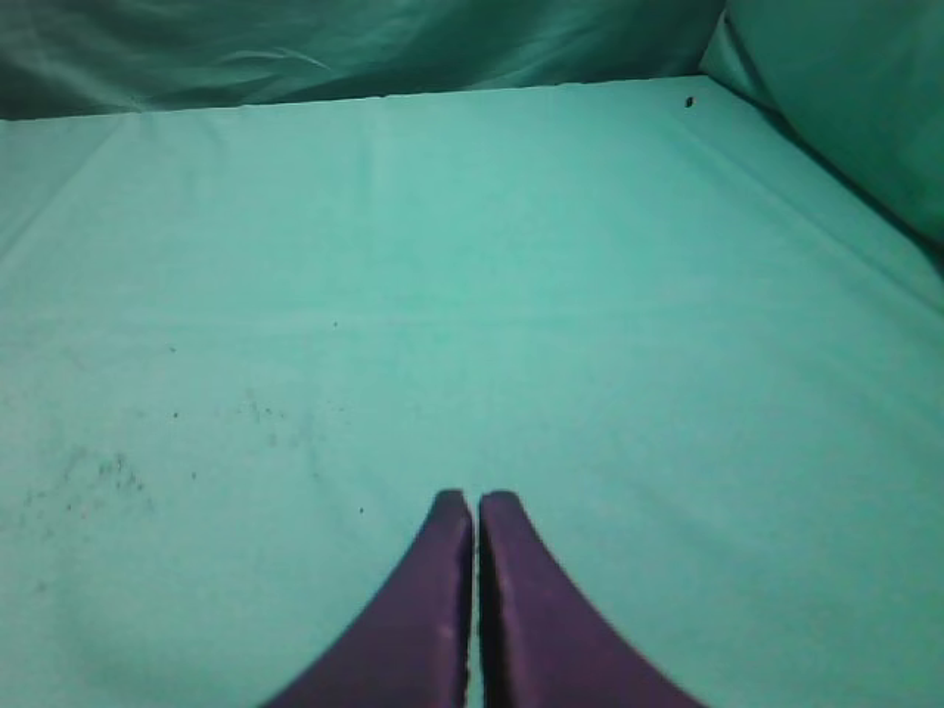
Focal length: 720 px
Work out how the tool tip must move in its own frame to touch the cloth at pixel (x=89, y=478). Left by 0.164 m, then down by 0.120 m, then forward by 0.169 m
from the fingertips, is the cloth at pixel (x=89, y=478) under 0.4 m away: Yep
